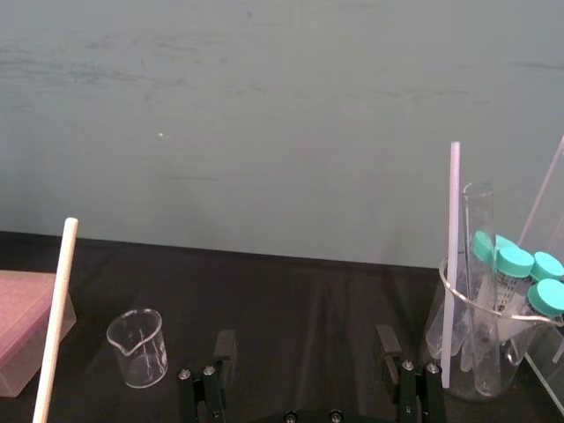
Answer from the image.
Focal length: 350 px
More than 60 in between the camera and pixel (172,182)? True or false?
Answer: False.
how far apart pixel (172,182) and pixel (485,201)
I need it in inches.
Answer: A string stretched from pixel (172,182) to pixel (485,201) would measure 24.3 in.
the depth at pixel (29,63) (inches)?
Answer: Pixel (29,63) lies at roughly 24.6 in from the camera.
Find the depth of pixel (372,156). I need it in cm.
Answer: Seen from the camera, pixel (372,156) lies at a depth of 65.0 cm.
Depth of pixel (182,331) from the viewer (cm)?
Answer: The depth of pixel (182,331) is 32.5 cm.
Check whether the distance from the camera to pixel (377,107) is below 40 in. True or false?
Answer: True.
